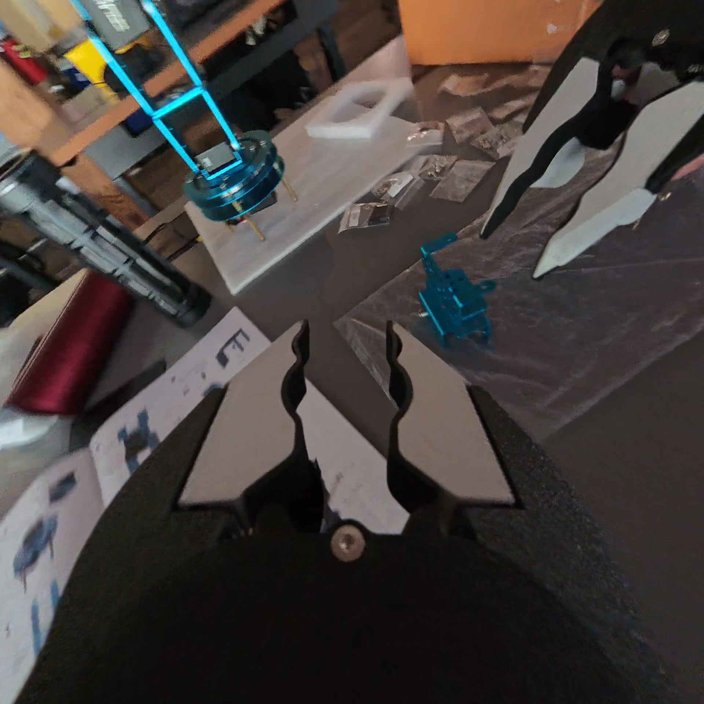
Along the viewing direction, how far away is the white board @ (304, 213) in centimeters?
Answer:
37.2 cm
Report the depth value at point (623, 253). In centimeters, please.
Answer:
21.5 cm
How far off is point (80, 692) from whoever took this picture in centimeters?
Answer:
3.7 cm
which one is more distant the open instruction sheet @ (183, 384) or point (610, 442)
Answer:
The open instruction sheet @ (183, 384)
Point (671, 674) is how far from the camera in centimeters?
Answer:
12.7 cm
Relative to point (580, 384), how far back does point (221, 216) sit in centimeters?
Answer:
15.5 cm
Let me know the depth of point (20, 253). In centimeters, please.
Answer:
165.1 cm
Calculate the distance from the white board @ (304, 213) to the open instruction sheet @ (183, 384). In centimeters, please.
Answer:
24.7 cm
